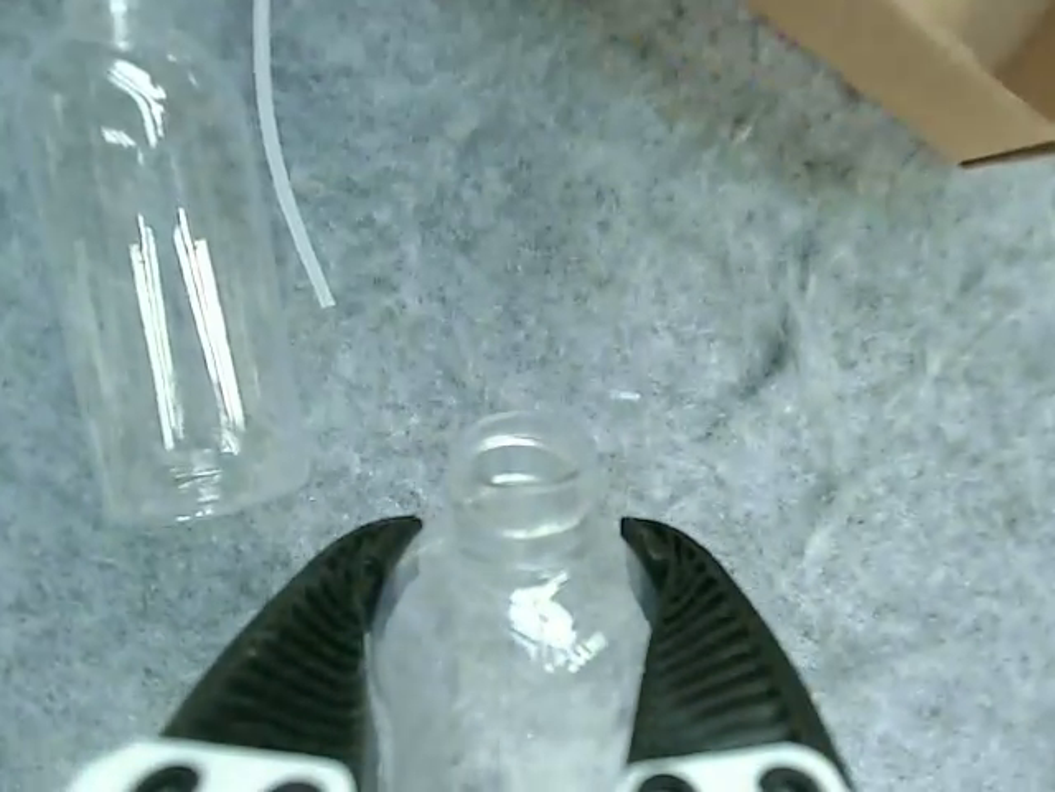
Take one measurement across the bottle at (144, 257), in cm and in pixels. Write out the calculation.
Actual size ≈ 5.1 cm
Edges: (52, 275), (269, 233)
Size in pixels = √((269 − 52)² + (275 − 233)²) = 221 px
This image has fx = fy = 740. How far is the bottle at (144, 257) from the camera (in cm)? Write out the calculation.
Depth = focal length × actual size ÷ size in pixels = 740 × 5.1 ÷ 221 = 17.1 cm
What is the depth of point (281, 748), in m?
0.08
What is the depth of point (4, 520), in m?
0.18
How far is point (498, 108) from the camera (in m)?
0.17
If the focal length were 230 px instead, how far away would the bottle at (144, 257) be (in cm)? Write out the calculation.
Depth = focal length × actual size ÷ size in pixels = 230 × 5.1 ÷ 221 = 5.3 cm
